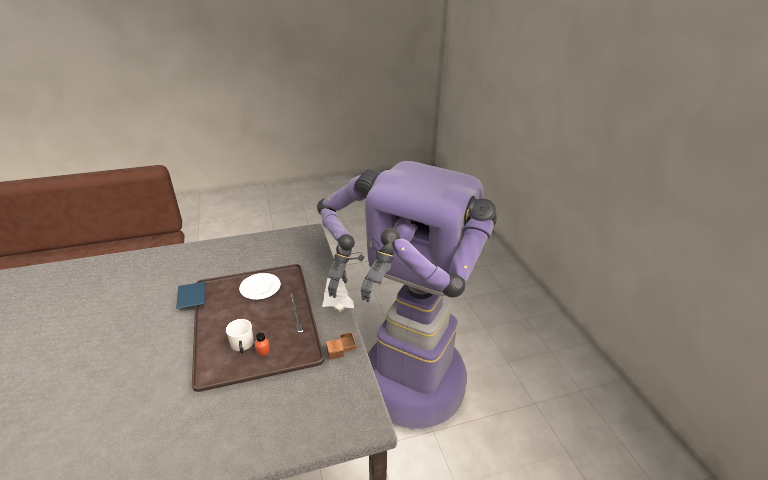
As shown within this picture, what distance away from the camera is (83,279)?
7.513 ft

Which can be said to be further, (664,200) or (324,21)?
(324,21)

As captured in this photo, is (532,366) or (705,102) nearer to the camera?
(705,102)

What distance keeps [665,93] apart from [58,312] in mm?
2937

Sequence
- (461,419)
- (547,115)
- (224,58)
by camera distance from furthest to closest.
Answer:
(224,58), (547,115), (461,419)

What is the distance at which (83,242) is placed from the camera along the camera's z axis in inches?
111.99

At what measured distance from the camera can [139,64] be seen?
12.319 feet

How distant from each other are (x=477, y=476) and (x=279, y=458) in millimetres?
1128

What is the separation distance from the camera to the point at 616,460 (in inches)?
91.34

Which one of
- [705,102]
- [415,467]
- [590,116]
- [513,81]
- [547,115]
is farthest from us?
[513,81]

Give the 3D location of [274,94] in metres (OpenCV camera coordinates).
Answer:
(-0.974, -1.295, 4.187)

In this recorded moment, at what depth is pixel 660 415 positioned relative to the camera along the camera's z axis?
251.8 centimetres

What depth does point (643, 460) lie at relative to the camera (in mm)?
2322

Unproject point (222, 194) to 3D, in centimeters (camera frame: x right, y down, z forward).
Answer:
(-153.0, -43.1, 445.8)

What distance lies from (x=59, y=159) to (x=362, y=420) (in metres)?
3.76

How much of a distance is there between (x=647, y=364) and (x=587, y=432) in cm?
50.5

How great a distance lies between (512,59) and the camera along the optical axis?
3.34 meters

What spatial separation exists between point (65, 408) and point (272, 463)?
2.656 ft

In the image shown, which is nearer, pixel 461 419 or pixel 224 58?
pixel 461 419

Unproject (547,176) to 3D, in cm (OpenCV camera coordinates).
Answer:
(109.8, -42.6, 315.8)

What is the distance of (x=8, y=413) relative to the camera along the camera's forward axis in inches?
65.99

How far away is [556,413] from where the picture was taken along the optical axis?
253.6 cm

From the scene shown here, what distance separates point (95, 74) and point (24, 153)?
91.9 centimetres
